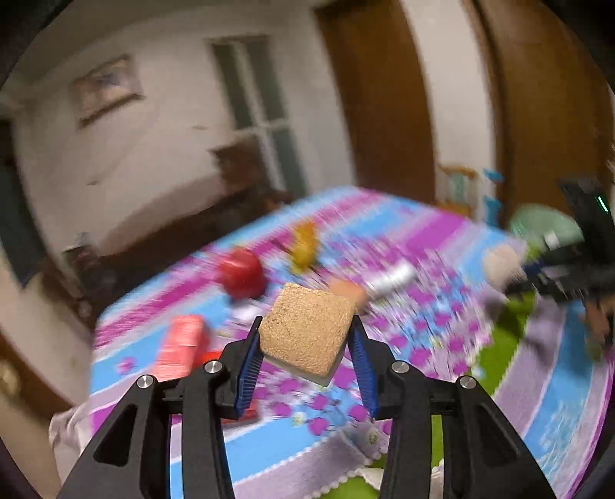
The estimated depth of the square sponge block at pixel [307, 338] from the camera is 0.3 feet.
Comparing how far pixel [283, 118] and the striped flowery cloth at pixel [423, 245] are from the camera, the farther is pixel [283, 118].
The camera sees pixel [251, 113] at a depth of 6.1 feet.
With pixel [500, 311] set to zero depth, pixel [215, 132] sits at 5.0 feet.
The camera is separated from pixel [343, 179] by 7.2 feet.
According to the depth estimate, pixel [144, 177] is 5.0 feet from the camera.
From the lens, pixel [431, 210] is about 1.4 feet away.
